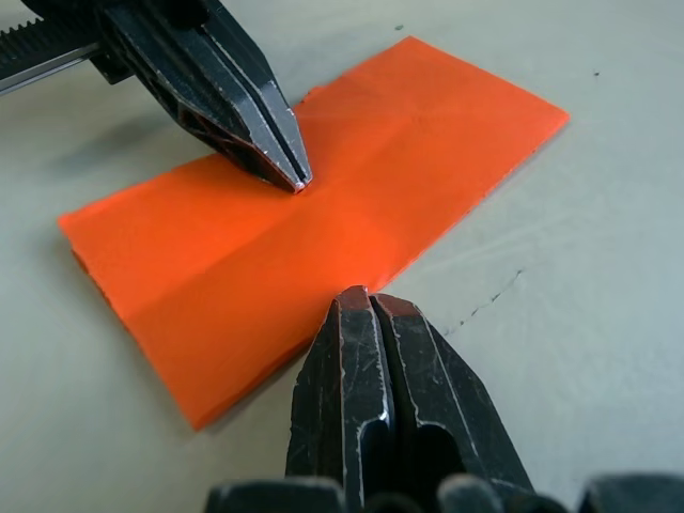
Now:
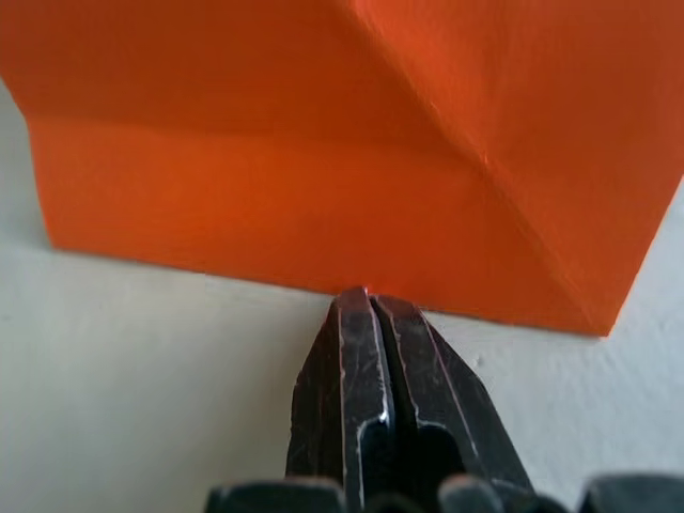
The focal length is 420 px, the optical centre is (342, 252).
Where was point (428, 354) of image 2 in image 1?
on the gripper
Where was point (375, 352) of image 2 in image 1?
on the gripper
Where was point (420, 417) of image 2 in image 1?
on the gripper
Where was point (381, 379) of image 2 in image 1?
on the gripper
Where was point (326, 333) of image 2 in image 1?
on the gripper
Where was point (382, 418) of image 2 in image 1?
on the gripper
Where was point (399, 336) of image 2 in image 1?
on the gripper
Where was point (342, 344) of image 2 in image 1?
on the gripper
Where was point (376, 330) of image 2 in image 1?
on the gripper
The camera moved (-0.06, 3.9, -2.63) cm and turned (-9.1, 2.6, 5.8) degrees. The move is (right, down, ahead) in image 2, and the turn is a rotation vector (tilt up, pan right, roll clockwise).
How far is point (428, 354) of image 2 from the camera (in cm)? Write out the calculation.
Match in image 1: it moves with the camera, so can't triangulate
Estimated depth: about 6.8 cm
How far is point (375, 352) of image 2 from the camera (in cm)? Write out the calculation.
Match in image 1: it moves with the camera, so can't triangulate
Estimated depth: about 6.8 cm
